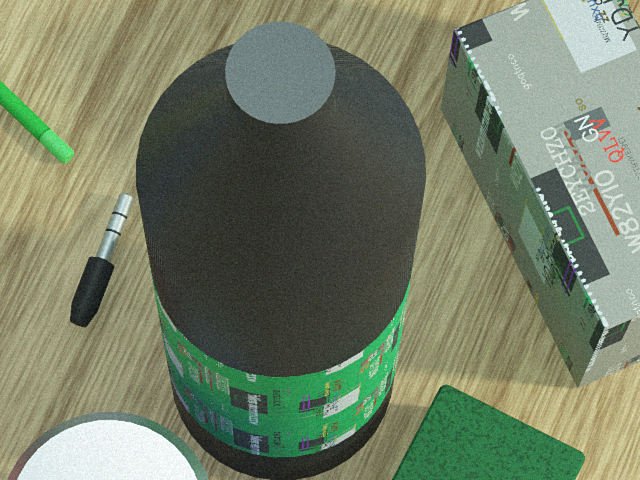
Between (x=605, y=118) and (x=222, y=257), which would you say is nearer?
(x=222, y=257)

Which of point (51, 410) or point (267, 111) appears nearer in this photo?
point (267, 111)

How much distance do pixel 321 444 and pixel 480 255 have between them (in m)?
0.121

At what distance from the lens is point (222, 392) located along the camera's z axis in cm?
83.1

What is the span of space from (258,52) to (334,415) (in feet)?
0.753

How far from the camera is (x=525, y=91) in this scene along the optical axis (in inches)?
35.56

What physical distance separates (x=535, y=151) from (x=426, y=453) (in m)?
0.120

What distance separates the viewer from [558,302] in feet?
3.036

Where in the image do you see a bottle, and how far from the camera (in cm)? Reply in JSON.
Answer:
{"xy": [281, 247], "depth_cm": 70.2}

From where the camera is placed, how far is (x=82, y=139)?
984mm

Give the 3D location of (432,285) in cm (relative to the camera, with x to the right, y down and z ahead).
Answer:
(4.5, 1.8, 96.6)

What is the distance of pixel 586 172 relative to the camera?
893 mm

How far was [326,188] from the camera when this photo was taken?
27.20 inches

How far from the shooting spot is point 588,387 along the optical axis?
0.954 metres

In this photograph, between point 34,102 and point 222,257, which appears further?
point 34,102

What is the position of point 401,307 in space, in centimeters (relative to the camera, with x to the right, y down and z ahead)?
(2.7, 2.2, 80.7)

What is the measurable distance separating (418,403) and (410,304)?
4.1cm

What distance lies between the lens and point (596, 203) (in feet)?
2.919
